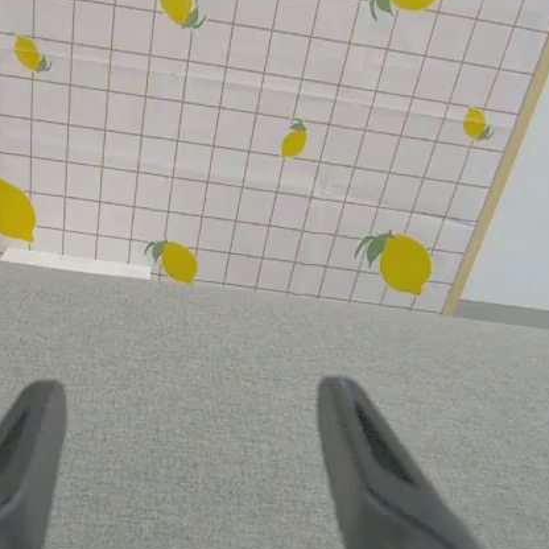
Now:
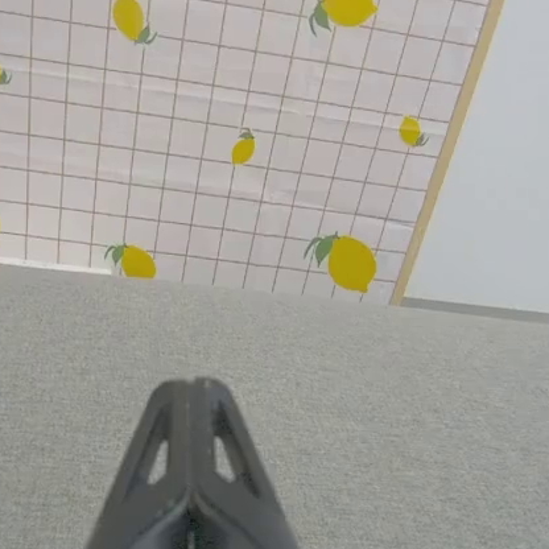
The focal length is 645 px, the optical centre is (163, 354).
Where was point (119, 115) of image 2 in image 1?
[163, 104]
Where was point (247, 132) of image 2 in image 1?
[299, 123]
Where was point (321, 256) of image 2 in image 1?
[372, 256]
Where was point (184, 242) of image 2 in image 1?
[228, 239]
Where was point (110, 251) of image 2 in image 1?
[150, 247]
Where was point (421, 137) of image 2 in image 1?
[486, 130]
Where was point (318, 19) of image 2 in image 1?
[380, 2]
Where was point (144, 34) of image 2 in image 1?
[192, 18]
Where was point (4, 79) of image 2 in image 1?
[44, 66]
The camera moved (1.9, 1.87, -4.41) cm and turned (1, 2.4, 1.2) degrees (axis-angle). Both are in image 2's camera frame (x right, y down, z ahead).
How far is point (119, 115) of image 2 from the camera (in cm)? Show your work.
Match in image 1: (163, 104)
Lens distortion: small
Corrected for the turn = (163, 104) rotated by (-1, -2.4, -1.2) degrees = (131, 117)
Disparity in x = 131 - 119 = 12 px
Pixels from centre = 131 - 163 = -32 px
Depth = (focal length * move right - pixels from centre * move ahead) / disparity = (645 * 1.9 - (-32) * (-4.41)) / 12 = (1225.5 - 141.12) / 12 = 1084.38 / 12 = 90.4 cm
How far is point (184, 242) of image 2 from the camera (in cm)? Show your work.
Match in image 1: (228, 239)
Lens distortion: small
Corrected for the turn = (228, 239) rotated by (-1, -2.4, -1.2) degrees = (198, 250)
Disparity in x = 198 - 184 = 14 px
Pixels from centre = 198 - 163 = 35 px
Depth = (focal length * move right - pixels from centre * move ahead) / disparity = (645 * 1.9 - 35 * (-4.41)) / 14 = (1225.5 - (-154.35)) / 14 = 1379.85 / 14 = 98.6 cm
